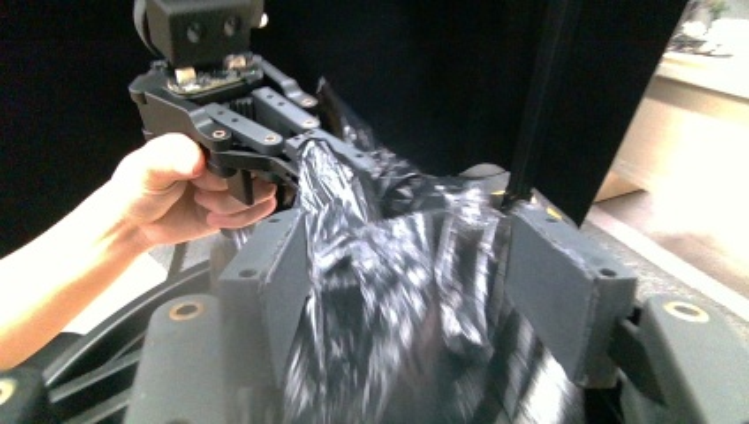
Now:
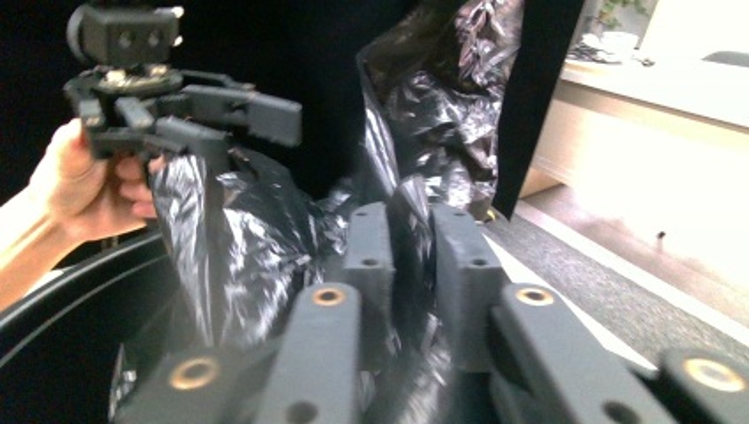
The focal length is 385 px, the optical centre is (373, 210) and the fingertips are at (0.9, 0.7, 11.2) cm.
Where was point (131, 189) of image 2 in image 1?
[208, 199]
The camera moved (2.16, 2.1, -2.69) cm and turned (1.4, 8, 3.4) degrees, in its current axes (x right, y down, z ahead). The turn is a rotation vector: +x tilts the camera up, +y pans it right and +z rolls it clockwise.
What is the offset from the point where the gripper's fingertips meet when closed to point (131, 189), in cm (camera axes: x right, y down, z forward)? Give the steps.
Same point in image 1: (208, 199)
Lens distortion: small
Corrected for the turn = (208, 199) rotated by (-1.4, -8, -3.4) degrees = (140, 220)
Shift in y = 220 - 189 = 31 px
Pixels from centre = 220 - 210 = 10 px
Depth = (focal length * move down - pixels from centre * move ahead) / shift = (385 * 2.1 - 10 * (-2.69)) / 31 = (808.5 - (-26.9)) / 31 = 835.4 / 31 = 26.9 cm
Right of the camera: about -17.1 cm
Down from the camera: about -1.4 cm
Offset = (right, down, depth) - fingertips = (-17.1, -1.4, 26.9) - (0.9, 0.7, 11.2) = (-18.0, -2.1, 15.7) cm
Between the fingers? no
